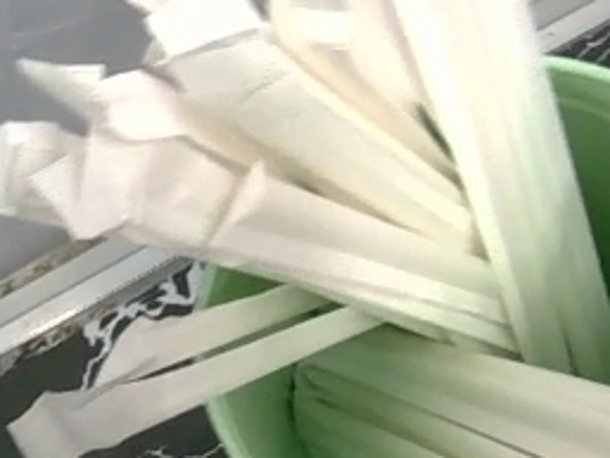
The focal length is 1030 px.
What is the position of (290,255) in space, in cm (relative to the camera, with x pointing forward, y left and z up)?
(17.2, 0.3, -0.4)

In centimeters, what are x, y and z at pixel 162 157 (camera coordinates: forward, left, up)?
(15.0, 2.1, 1.0)

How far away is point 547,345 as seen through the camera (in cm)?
25.5

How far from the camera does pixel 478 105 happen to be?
197 mm

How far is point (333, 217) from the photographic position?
0.583 ft

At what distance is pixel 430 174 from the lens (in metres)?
0.20

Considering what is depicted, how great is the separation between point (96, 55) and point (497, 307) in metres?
0.13

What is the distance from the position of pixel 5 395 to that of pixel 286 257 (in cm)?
22.9

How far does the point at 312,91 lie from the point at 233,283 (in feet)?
0.19

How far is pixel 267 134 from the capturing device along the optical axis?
0.16 meters

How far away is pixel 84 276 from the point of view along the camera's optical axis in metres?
0.38

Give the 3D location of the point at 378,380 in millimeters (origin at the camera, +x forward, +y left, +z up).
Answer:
(245, -16, -36)

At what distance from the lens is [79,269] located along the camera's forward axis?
1.244 ft

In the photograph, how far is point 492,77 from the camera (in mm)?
195

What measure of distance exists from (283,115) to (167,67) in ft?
0.07

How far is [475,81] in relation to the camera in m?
0.19

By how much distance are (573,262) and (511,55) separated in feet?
0.21
